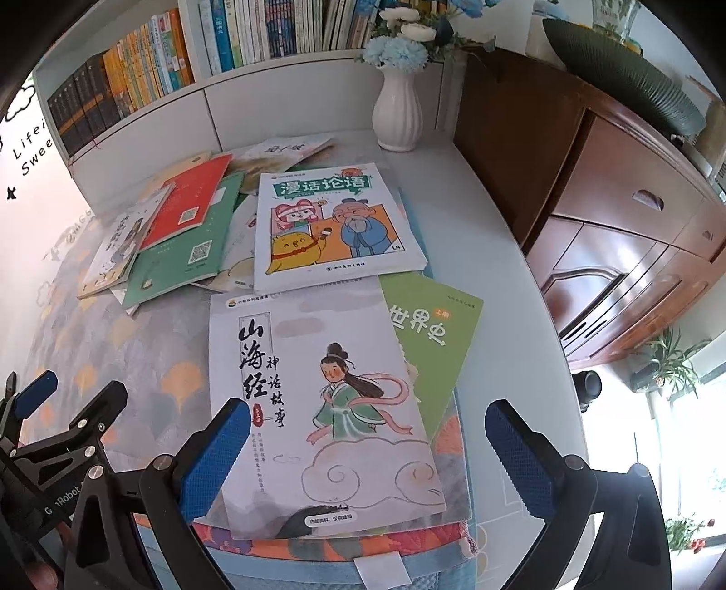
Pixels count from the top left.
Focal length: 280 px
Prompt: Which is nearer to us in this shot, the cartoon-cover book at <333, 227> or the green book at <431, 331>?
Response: the green book

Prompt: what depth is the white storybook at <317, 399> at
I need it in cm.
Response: 21.1 centimeters

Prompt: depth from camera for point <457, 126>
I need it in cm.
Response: 46.6 centimeters

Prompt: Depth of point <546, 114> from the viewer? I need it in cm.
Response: 20.1 centimeters

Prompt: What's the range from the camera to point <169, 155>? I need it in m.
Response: 0.446 meters

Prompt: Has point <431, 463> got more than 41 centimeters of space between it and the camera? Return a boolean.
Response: false

